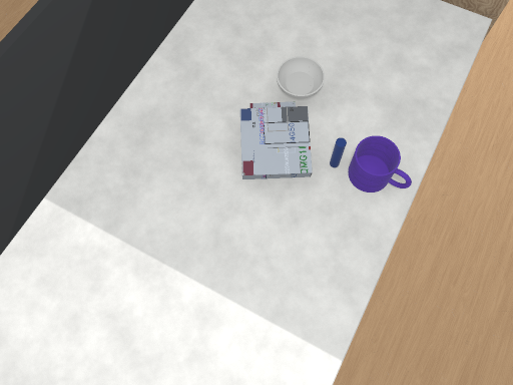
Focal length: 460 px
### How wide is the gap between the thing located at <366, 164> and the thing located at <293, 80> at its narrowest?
0.155 metres

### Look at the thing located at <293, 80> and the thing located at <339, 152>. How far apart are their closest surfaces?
0.139 metres

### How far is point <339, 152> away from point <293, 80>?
0.227 metres

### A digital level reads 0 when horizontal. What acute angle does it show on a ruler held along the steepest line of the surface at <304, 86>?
0°

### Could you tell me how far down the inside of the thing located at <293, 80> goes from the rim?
0.026 metres

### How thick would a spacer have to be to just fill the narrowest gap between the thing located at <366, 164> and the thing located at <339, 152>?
0.019 metres

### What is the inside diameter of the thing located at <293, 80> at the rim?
0.094 metres

